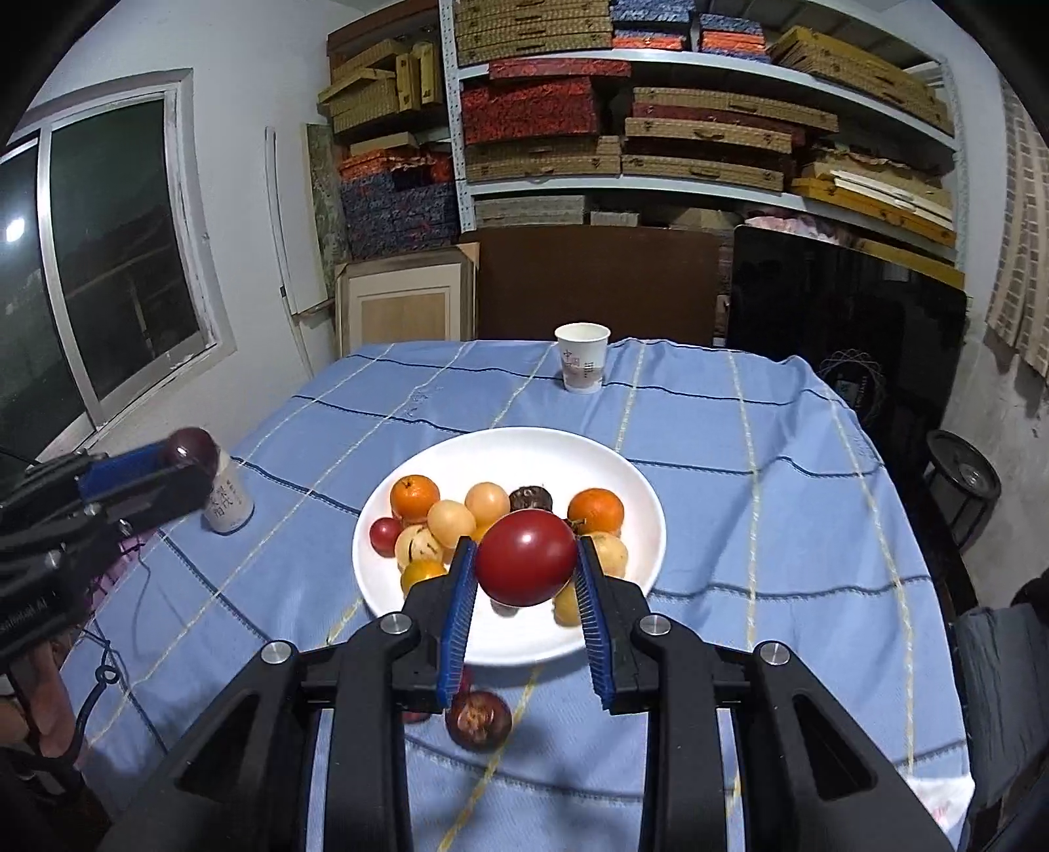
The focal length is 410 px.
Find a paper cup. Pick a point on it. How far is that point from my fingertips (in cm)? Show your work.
Where the fingertips would meet: at (530, 558), depth ≈ 12.9 cm
Paper cup: at (582, 366), depth ≈ 52.7 cm
Forward = object depth - fingertip depth = 52.7 - 12.9 = 39.8 cm
Right of the fingertips ≈ 7.2 cm
Down from the fingertips ≈ -14.4 cm
Distance = √(forward² + right² + down²) = √(39.8² + 7.2² + (-14.4)²) = 42.9 cm
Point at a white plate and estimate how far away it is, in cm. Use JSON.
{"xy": [623, 472], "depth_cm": 36.8}
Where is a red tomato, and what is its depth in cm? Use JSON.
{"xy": [526, 558], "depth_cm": 10.9}
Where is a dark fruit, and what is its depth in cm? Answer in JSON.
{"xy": [479, 719], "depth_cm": 20.5}
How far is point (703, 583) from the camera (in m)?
0.29
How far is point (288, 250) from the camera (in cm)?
125.9
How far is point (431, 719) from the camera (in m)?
0.22
